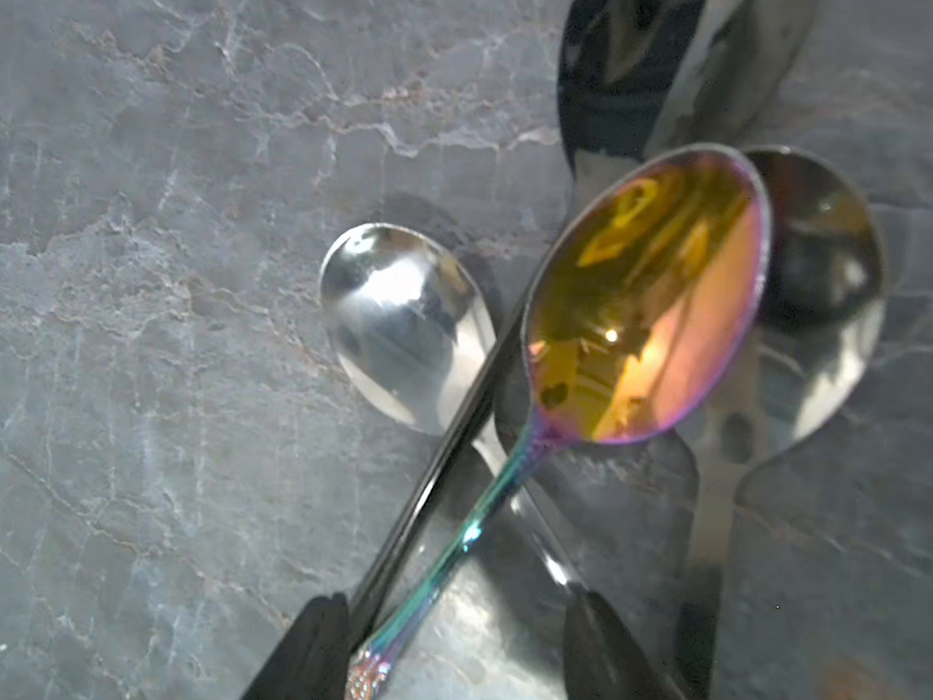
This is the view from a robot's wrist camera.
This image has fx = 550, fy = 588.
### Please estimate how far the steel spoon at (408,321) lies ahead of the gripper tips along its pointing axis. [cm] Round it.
Around 4 cm forward.

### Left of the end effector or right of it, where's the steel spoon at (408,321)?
Pretty sure it's left.

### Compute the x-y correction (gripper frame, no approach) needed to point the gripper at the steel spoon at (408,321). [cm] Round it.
Go 1 cm left and 4 cm up.

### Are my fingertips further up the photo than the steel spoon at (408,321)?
No.

